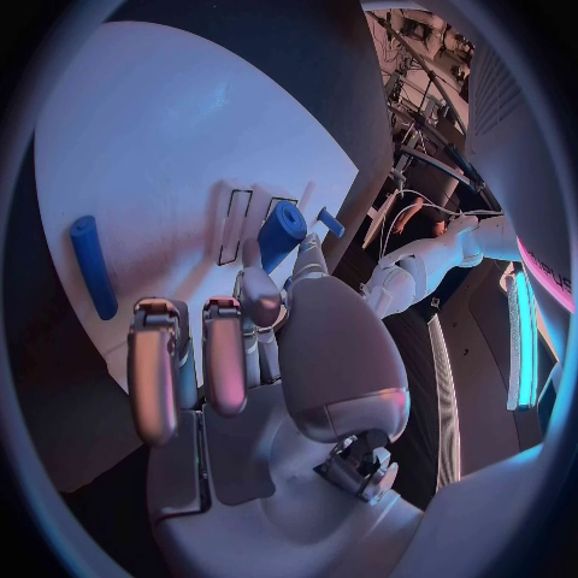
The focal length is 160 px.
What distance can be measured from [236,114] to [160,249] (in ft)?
0.282

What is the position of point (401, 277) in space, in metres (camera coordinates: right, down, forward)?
(0.252, -0.019, 0.296)

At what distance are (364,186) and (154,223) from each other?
1.463 ft

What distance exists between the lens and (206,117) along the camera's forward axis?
0.065 meters

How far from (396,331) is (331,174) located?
79.14 inches

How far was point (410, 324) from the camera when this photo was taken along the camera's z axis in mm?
1969

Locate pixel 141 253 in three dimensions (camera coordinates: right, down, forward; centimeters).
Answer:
(-9.1, -1.8, 7.9)

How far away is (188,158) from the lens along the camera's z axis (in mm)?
72

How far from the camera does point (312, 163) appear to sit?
161mm

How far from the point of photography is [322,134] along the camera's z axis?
0.465ft

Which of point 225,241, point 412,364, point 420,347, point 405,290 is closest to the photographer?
point 225,241

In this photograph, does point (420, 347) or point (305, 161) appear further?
point (420, 347)

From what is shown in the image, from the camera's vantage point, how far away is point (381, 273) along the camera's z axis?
0.337m

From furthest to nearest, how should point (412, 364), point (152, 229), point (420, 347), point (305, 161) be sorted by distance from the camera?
point (420, 347) > point (412, 364) > point (305, 161) > point (152, 229)

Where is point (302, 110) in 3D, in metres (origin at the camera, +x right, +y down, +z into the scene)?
(0.016, -0.123, 0.107)

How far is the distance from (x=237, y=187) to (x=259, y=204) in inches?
0.91

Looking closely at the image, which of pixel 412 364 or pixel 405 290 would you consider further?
pixel 412 364

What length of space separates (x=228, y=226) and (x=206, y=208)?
0.065ft

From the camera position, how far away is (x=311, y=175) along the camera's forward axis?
0.173 meters

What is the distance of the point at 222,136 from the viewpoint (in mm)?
79

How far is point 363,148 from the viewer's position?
23.4 cm

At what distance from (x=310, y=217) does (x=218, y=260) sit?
0.147m
